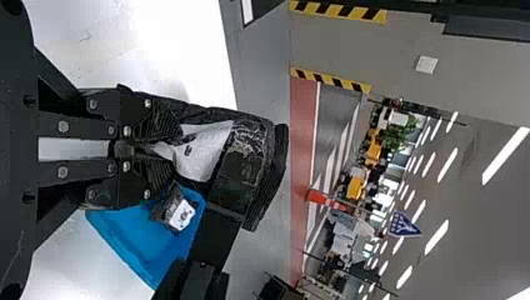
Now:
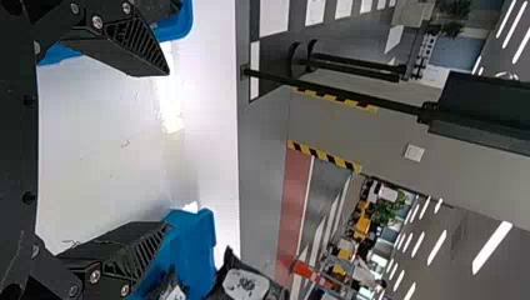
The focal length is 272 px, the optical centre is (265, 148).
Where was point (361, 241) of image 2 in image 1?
[373, 167]
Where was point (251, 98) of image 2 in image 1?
[246, 21]
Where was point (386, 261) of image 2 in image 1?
[398, 184]
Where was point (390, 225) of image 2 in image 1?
[401, 150]
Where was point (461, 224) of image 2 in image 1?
[474, 140]
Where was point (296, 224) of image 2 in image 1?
[307, 156]
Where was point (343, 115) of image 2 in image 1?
[347, 32]
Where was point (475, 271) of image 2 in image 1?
[485, 182]
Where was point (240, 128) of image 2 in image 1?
[238, 57]
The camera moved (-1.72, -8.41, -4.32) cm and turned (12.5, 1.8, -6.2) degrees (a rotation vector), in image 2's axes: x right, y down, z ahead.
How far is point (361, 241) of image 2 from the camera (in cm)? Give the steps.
Same point in image 1: (373, 167)
Lens distortion: small
Corrected for the turn = (373, 167) rotated by (-12.5, -1.8, 6.2) degrees = (362, 240)
Disparity in x = 362 - 361 = 1 px, too small to triangulate
Depth by eye ≈ 1006.9 cm
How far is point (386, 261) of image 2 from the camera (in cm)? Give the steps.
Same point in image 1: (398, 184)
Lens distortion: small
Corrected for the turn = (398, 184) rotated by (-12.5, -1.8, 6.2) degrees = (387, 261)
Disparity in x = 387 - 386 = 1 px, too small to triangulate
Depth by eye ≈ 966.4 cm
